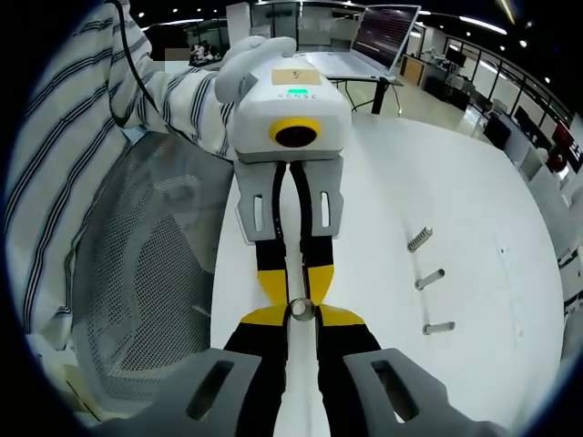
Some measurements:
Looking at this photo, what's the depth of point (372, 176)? 35.2 cm
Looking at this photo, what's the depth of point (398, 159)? 38.3 cm
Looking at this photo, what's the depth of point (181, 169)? 27.2 cm
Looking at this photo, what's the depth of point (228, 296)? 23.6 cm
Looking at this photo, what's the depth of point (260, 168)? 13.7 cm
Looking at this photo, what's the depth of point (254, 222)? 13.8 cm
